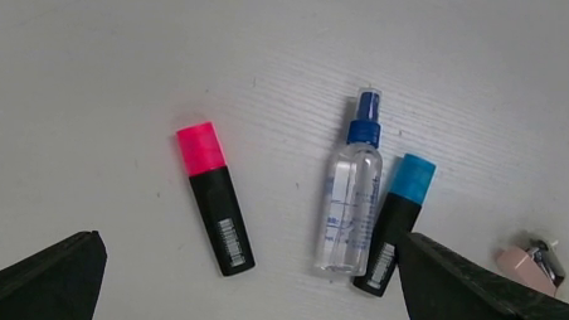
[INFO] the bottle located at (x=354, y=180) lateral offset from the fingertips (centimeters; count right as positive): +6.6
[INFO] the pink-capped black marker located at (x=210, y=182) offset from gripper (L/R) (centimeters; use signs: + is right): -3.3
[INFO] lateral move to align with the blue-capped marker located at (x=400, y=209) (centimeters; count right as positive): +10.1
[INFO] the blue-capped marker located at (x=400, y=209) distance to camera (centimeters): 35.4
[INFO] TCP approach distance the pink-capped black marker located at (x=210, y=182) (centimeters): 13.1
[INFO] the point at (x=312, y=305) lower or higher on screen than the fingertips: lower
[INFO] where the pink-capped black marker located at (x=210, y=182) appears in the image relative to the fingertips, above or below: above
